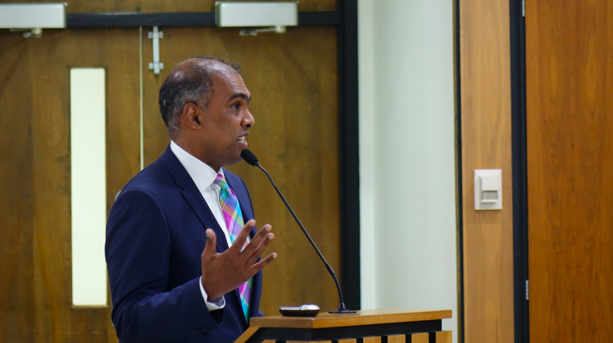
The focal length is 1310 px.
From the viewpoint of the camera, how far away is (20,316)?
6160mm

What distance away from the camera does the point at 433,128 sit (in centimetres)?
507

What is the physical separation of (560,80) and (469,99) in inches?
13.2

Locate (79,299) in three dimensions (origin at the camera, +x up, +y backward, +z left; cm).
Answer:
(-61, -622, 108)

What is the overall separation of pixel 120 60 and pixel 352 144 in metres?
1.20

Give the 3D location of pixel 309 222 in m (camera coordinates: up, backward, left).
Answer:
(-0.25, -6.48, -0.01)

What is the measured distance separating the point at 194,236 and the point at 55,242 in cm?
336

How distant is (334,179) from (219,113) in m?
3.26

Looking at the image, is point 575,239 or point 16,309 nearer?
point 575,239

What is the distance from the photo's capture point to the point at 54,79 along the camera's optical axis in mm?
6254

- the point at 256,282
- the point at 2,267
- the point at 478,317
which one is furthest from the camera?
the point at 2,267

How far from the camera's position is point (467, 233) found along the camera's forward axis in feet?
15.4

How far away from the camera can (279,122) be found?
6461 millimetres

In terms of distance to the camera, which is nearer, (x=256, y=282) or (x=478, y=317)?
(x=256, y=282)

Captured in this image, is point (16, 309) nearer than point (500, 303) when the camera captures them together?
No

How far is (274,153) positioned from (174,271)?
3.52 meters

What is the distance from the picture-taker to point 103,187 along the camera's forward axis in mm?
6273

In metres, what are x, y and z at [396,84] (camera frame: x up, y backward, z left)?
(0.38, -5.75, -0.40)

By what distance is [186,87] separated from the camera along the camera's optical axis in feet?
10.8

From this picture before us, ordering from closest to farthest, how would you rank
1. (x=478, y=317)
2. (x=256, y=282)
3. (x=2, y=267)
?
(x=256, y=282), (x=478, y=317), (x=2, y=267)

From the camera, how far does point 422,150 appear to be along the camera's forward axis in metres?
5.24

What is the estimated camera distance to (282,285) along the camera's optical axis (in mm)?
6430

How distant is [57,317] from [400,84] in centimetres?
197
